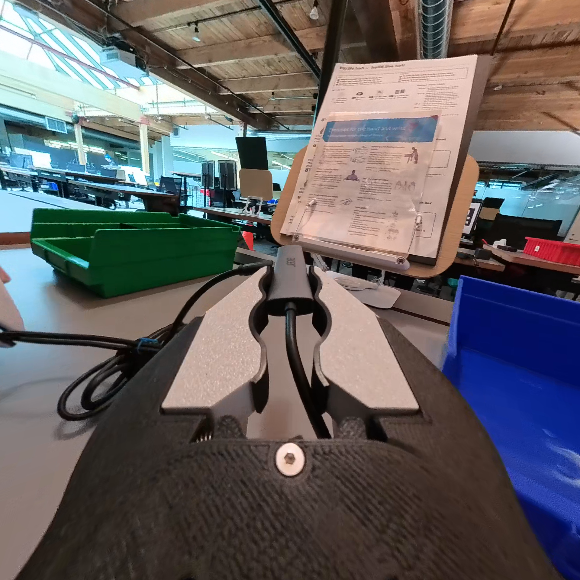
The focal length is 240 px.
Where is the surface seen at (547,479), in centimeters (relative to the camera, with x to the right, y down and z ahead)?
(19.3, 14.2, 18.3)

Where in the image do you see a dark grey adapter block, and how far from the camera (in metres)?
[290, 279], 0.125 metres

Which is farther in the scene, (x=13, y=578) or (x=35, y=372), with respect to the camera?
(x=35, y=372)

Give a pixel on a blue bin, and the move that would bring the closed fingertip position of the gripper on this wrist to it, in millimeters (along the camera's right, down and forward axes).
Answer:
(517, 392), offset (259, 131, 124)

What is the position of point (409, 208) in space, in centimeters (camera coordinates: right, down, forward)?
(20.9, -14.2, 42.7)

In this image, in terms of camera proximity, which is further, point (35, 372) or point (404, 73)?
point (404, 73)

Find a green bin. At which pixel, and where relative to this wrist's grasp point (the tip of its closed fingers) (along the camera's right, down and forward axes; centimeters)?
(131, 248), offset (-23.2, -4.7, 20.4)

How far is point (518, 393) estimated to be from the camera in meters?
0.277

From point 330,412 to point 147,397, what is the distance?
52 mm

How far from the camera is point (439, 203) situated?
1.357 ft

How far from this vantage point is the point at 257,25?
12.870 ft

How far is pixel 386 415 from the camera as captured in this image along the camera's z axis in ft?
0.202

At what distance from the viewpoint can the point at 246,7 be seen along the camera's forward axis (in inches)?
140.07

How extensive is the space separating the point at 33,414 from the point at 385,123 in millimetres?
635

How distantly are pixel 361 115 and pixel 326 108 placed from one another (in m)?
0.085

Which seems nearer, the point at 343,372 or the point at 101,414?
the point at 343,372

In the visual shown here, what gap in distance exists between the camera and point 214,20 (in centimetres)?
396.6

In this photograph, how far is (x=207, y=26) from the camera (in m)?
4.117

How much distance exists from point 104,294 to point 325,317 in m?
0.381

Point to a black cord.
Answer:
[296, 361]

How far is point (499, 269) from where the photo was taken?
1.354 metres
